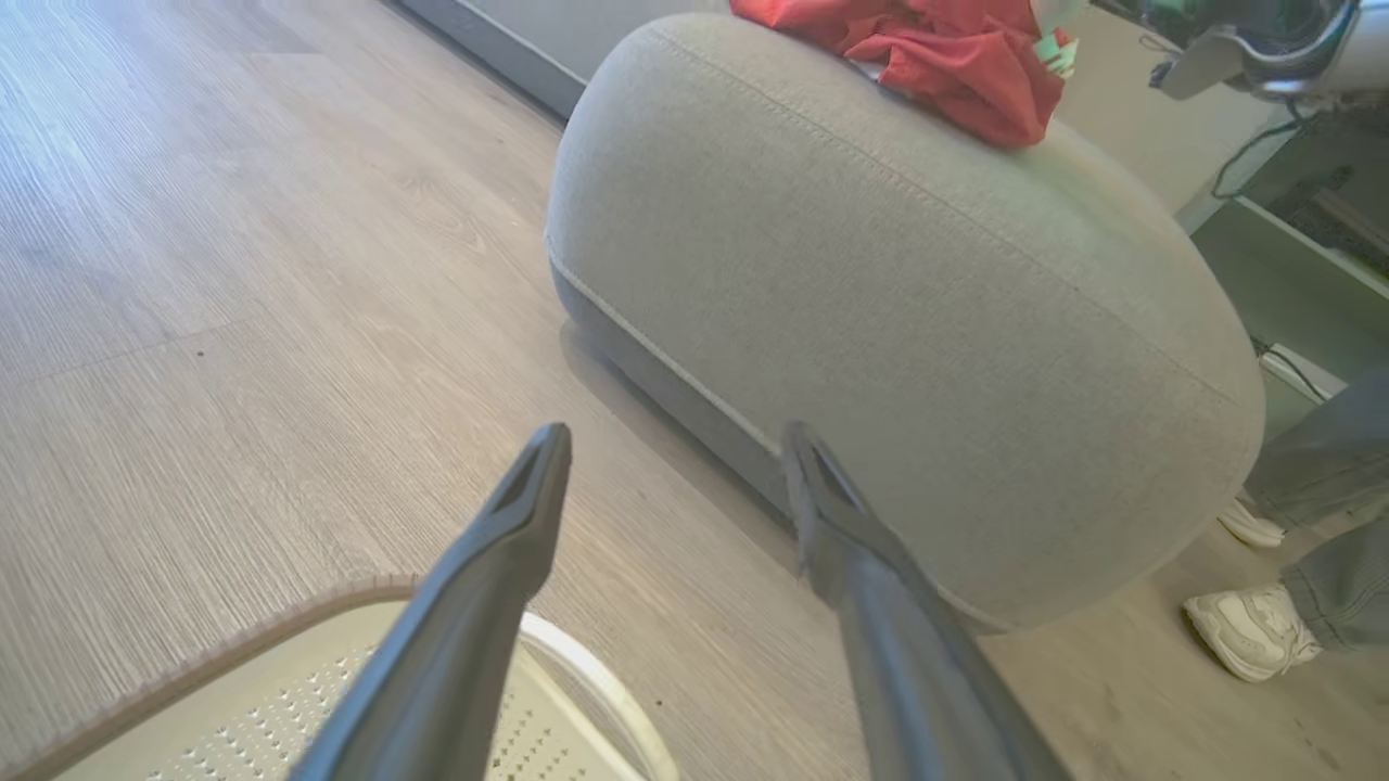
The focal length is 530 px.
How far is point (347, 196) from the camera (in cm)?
67.5
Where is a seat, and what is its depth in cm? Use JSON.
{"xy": [867, 327], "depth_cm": 36.7}
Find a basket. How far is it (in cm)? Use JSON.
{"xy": [276, 696], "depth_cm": 22.5}
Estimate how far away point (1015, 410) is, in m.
0.332
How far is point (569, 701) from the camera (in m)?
0.249
